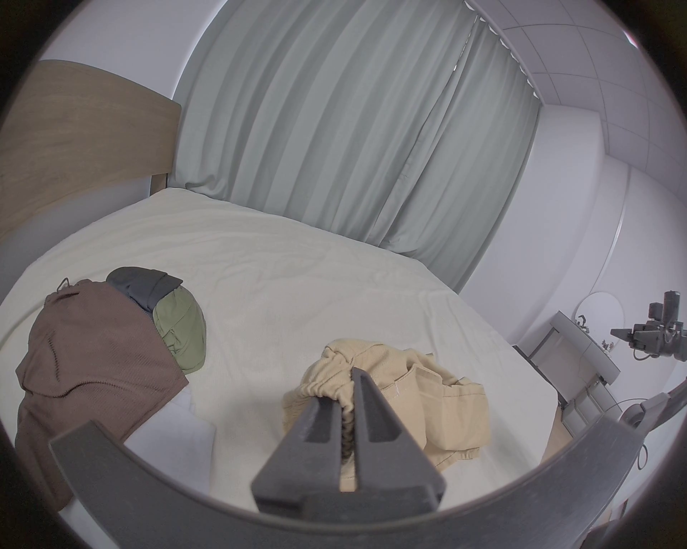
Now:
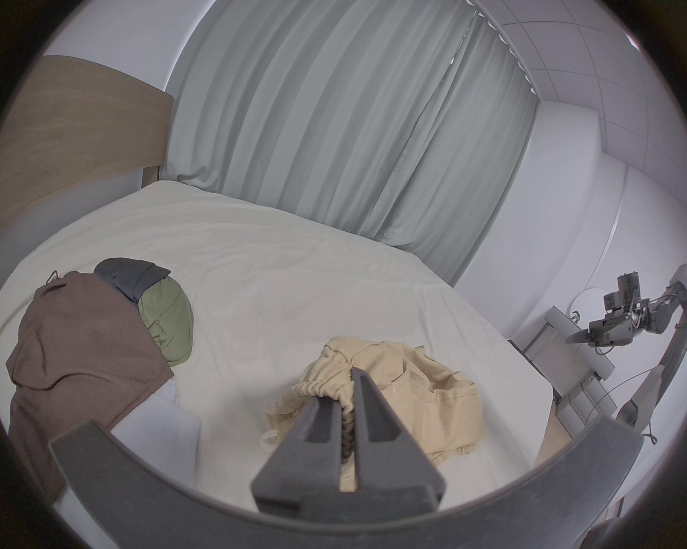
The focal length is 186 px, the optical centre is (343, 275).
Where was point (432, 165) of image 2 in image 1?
[437, 172]
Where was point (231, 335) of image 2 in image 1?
[243, 344]
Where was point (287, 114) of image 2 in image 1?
[293, 123]
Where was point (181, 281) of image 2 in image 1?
[193, 291]
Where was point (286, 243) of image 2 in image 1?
[294, 252]
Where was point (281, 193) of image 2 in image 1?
[288, 201]
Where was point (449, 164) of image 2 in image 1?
[453, 170]
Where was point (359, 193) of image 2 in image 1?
[364, 201]
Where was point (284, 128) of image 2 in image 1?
[291, 137]
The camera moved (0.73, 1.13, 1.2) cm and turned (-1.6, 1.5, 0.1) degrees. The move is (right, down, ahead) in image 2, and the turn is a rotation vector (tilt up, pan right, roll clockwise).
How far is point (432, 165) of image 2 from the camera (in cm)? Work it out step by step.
Same point in image 1: (437, 172)
Lens distortion: too large to triangulate
Depth by eye ≈ 118.6 cm
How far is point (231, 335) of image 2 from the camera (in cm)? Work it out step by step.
Same point in image 1: (243, 344)
Lens distortion: too large to triangulate
Depth by eye ≈ 27.8 cm
